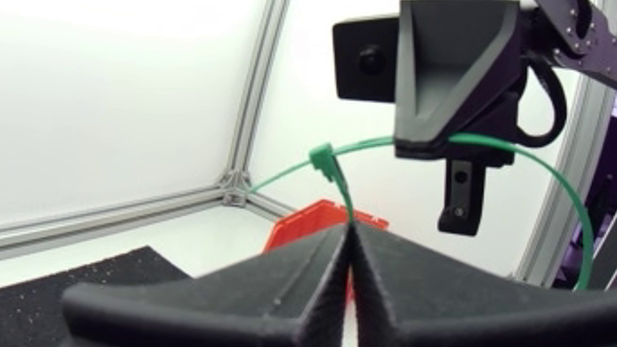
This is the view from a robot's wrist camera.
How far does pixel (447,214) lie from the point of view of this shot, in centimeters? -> 19.7 centimeters
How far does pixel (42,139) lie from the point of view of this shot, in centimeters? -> 54.7 centimeters
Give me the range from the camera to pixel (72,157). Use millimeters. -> 614 millimeters
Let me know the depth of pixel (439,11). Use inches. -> 5.6 inches
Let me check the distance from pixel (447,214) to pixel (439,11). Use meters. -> 0.102 meters
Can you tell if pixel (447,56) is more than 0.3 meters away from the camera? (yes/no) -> No
